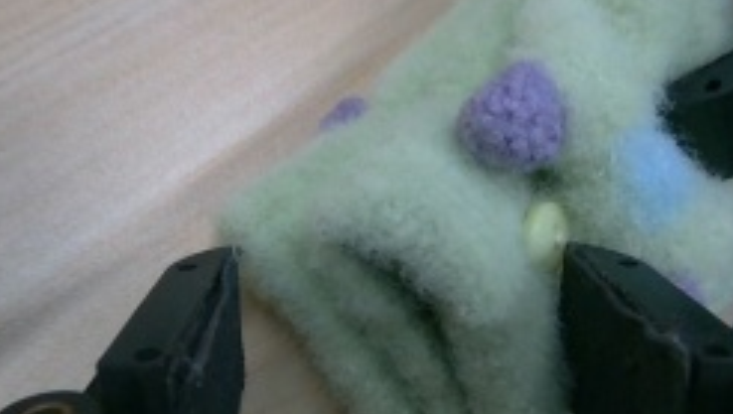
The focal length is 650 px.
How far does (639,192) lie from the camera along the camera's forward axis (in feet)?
0.385

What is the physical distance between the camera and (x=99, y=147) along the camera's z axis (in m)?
0.113

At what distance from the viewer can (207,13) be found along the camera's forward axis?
135mm

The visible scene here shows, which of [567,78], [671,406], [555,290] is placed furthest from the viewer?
[567,78]

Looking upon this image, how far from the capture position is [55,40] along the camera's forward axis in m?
0.118

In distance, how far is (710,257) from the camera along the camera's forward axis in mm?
119

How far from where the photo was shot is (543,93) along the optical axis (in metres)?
0.115

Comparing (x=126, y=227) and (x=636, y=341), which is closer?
(x=636, y=341)

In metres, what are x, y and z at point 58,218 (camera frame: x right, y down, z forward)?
(-0.051, 0.002, 0.105)

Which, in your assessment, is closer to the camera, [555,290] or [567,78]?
[555,290]

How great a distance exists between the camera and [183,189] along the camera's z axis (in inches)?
4.59

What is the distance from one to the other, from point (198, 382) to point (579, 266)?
2.10 inches

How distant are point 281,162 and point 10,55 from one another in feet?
0.168

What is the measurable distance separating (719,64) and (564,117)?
3.8cm

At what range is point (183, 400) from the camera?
0.065m

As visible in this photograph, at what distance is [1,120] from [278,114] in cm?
5.0

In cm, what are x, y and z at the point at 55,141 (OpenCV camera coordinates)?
(-5.3, -1.1, 11.0)
